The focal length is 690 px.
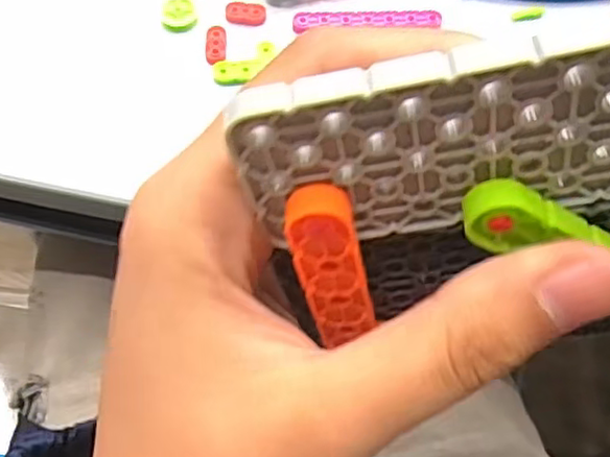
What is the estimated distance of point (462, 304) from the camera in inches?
4.78

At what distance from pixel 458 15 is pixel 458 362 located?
33.8cm

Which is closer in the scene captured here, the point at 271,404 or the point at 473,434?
the point at 271,404

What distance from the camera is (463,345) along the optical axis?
12.0 cm

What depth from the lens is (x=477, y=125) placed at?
117mm

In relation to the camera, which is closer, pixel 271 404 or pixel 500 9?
pixel 271 404

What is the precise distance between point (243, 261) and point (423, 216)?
1.41 inches

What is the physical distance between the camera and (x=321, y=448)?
0.402 feet

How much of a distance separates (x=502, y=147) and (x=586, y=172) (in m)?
0.018

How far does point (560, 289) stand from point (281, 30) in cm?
32.0

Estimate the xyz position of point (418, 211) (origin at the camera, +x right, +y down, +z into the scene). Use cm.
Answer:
(2.2, -0.3, 13.4)

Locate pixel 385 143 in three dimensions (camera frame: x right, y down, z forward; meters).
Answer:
(0.014, -0.015, 0.120)

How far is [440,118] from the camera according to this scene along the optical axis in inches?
4.56

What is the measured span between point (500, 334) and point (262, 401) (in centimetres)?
4.4

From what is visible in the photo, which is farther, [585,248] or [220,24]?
[220,24]

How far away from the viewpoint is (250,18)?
1.338ft

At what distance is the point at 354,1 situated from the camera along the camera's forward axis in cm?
41.6

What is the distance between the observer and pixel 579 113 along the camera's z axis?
11.6cm

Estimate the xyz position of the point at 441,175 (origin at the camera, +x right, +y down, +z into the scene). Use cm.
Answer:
(2.5, -1.0, 12.6)

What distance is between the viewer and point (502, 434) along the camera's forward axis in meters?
0.434
